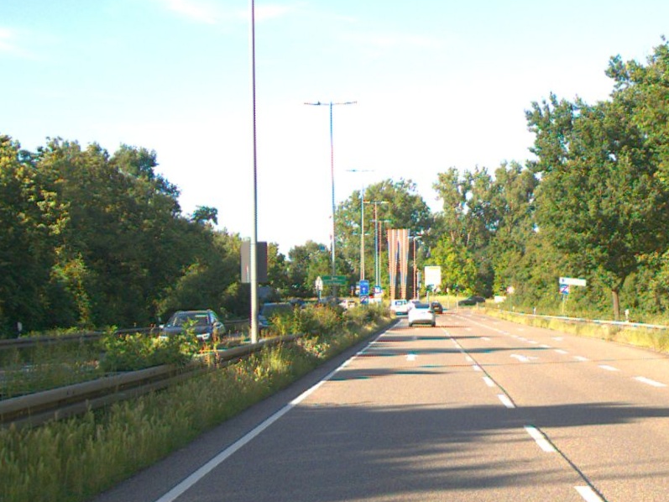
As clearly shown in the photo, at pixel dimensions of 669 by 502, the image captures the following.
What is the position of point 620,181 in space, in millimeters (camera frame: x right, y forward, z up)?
(13815, 64680, 3191)

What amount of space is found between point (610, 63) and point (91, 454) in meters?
62.6

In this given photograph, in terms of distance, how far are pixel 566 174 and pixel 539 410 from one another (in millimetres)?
46292

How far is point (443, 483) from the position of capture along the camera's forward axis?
37.8ft

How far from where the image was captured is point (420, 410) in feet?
63.7

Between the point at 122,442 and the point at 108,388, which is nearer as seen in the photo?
the point at 122,442

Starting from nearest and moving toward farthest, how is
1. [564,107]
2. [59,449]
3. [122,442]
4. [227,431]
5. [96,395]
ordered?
[59,449], [122,442], [96,395], [227,431], [564,107]

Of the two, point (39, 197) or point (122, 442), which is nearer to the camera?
point (122, 442)

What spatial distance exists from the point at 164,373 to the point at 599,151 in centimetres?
5017

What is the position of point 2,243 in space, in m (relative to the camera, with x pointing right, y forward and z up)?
(-14.09, 59.57, 0.30)

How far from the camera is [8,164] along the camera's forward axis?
196 feet

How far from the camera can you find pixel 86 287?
7010 cm

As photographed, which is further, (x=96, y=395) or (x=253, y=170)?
(x=253, y=170)

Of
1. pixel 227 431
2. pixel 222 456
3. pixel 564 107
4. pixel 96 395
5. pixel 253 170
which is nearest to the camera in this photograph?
pixel 222 456

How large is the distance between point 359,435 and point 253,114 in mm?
16606

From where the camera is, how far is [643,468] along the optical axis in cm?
1242

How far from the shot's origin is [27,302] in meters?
59.4

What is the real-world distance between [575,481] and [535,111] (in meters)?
57.8

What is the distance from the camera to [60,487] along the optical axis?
10.6 m

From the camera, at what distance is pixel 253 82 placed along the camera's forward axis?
31530 millimetres

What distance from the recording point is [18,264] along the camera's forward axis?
2359 inches

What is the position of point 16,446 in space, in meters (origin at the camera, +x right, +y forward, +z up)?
(-2.51, 11.00, -1.48)

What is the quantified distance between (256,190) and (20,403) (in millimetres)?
19695
